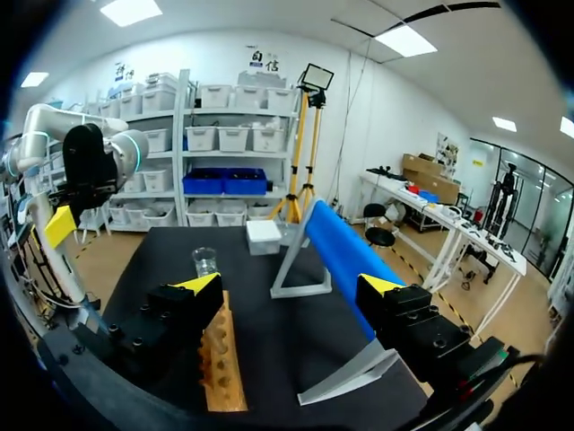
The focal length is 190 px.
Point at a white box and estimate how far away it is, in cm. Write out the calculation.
Location: (264, 235)
Opposite edges: (248, 238), (281, 237)
Size in the image = sqrt((281 - 248)^2 + (238 - 237)^2) = 33 px
Physical size: about 10.7 cm
Depth = focal length * physical size / size in the image = 190 * 10.7 / 33 = 61.6 cm
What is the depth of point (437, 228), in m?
2.81
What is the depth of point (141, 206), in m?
1.77
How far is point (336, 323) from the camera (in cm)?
38.0
